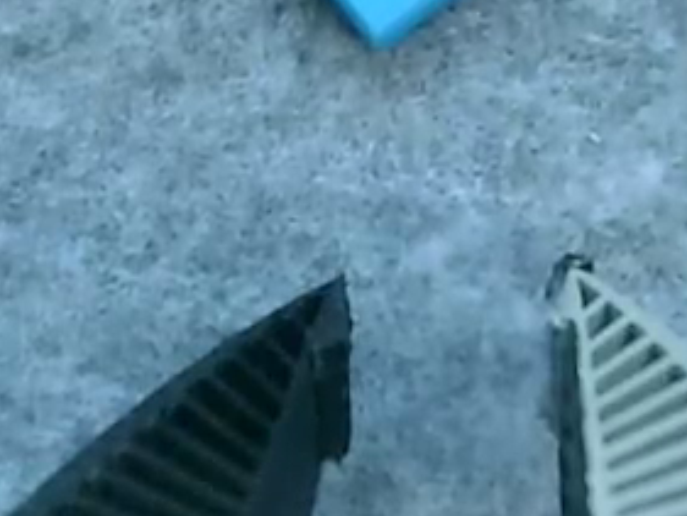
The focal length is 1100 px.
(1) Depth reading at the point at (147, 57)? Say it as you would aloud.
Solution: Thirteen centimetres.
(2) What is the Euclidean distance between the point at (147, 57) and the point at (551, 487)? Say it as you would aloud.
Solution: Seven centimetres.
(3) i need the depth for the point at (551, 487)
Say it as you would aloud.
Solution: Thirteen centimetres.
